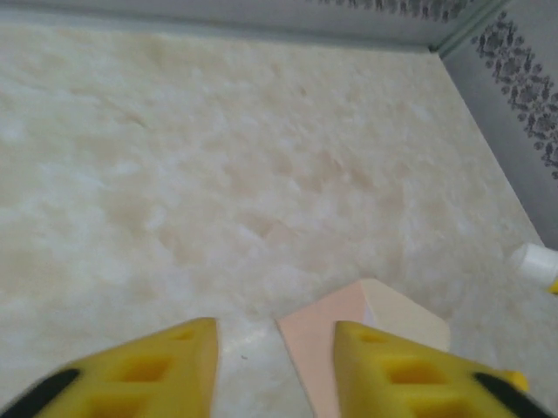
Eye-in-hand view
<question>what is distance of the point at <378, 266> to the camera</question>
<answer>40.2 centimeters</answer>
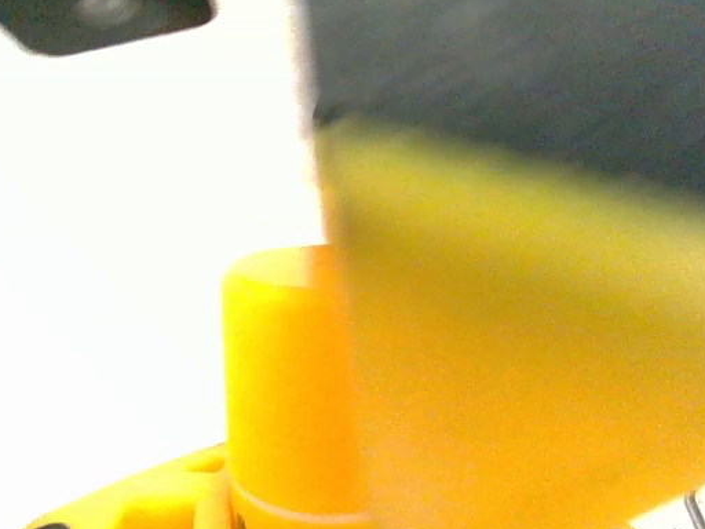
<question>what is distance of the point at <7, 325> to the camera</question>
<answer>28.5 centimeters</answer>
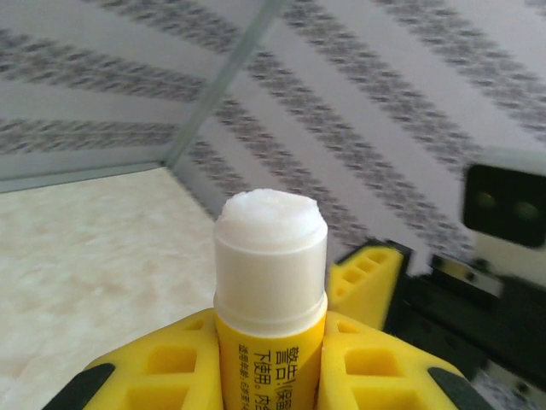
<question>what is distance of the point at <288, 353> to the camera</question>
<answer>6.8 centimeters</answer>
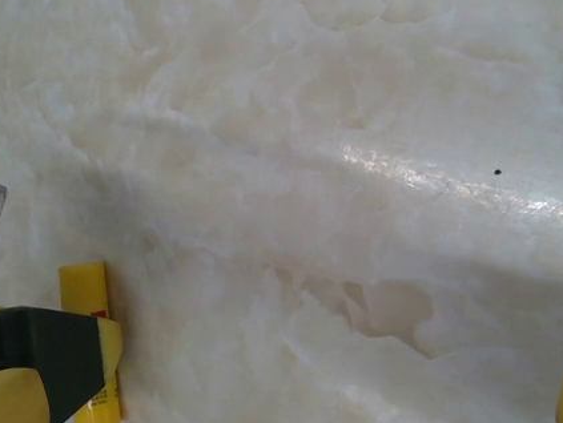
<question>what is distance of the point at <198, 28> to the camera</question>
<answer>27.0 centimeters</answer>
